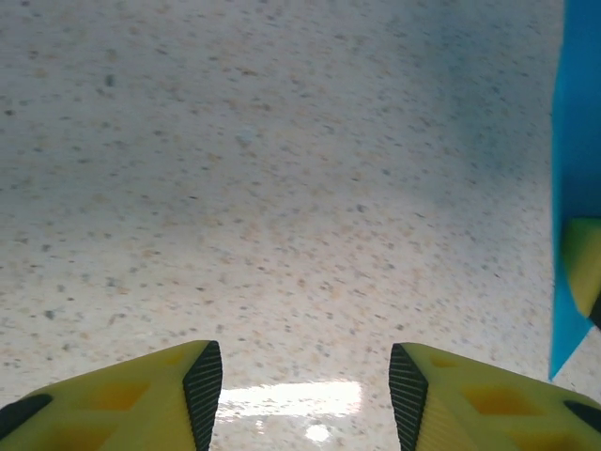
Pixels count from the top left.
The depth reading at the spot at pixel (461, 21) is 22.2 cm.
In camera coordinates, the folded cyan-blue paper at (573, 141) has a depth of 14.6 cm.
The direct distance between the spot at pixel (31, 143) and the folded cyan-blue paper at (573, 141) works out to 22.4 cm.
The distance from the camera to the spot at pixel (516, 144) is 23.9 cm.
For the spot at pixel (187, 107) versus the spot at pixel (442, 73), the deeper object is the spot at pixel (442, 73).
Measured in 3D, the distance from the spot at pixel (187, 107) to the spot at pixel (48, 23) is 6.4 cm.
